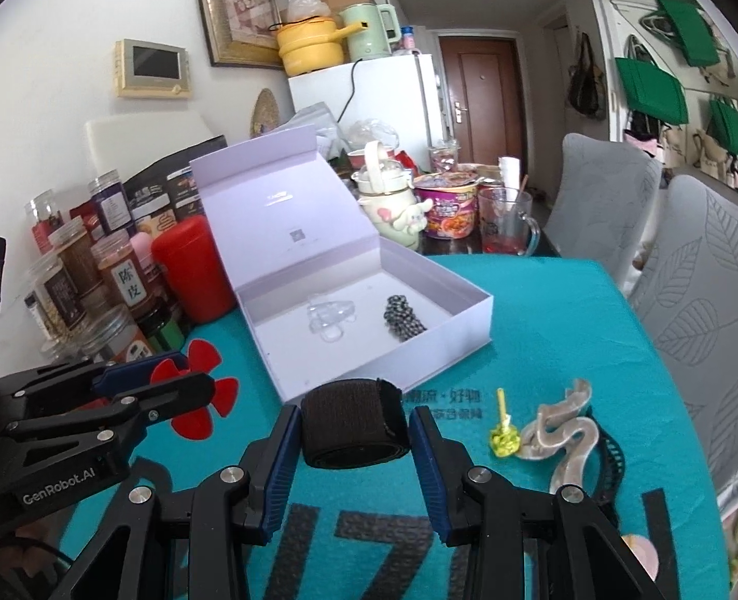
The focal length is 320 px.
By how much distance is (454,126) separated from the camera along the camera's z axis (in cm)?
336.2

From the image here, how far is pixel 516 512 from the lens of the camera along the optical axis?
5.8cm

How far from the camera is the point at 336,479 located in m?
0.220

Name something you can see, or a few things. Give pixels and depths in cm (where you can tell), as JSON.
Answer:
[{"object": "black fabric band", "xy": [353, 424]}, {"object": "yellow-green trinket", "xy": [503, 437], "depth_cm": 21.1}, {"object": "cream teapot", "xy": [389, 204], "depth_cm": 46.8}, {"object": "noodle cup", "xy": [446, 204], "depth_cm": 54.0}, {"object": "glass mug", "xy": [509, 219]}]

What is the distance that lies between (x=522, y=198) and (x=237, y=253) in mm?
440

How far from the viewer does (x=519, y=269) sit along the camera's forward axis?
1.366ft

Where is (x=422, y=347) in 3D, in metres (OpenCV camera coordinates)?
(0.047, 0.041, 0.275)

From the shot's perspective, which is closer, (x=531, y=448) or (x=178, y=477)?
(x=531, y=448)

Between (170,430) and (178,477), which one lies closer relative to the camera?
(178,477)

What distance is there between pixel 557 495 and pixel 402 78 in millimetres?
1146

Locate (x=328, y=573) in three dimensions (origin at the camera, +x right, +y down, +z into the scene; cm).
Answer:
(-2.5, 18.1, 15.4)

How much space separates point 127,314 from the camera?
12.12 inches

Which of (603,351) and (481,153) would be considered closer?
(603,351)

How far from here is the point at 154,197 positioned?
0.434m

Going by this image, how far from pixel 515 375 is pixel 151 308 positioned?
0.454 meters

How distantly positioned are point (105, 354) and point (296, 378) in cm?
23.4

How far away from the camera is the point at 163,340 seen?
0.376 meters

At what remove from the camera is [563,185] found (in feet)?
2.643
